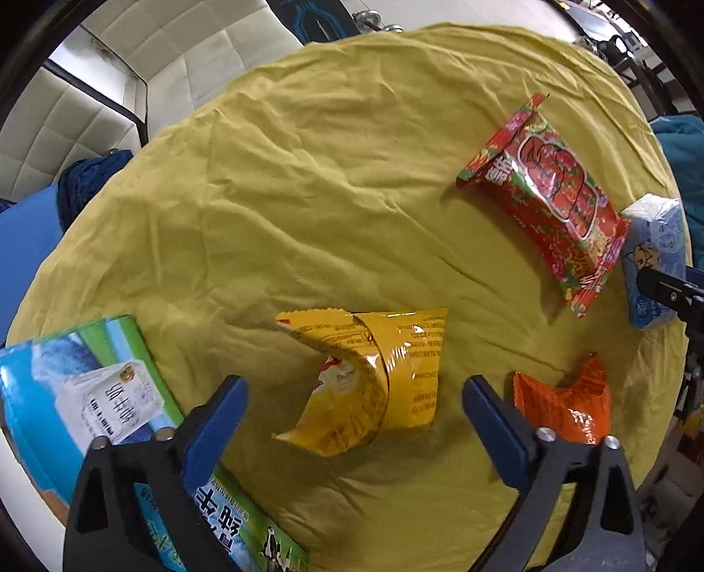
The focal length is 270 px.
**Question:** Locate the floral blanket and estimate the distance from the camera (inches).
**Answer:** Can't see any floral blanket.

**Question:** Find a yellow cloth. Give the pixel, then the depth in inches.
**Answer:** (308, 176), 5 in

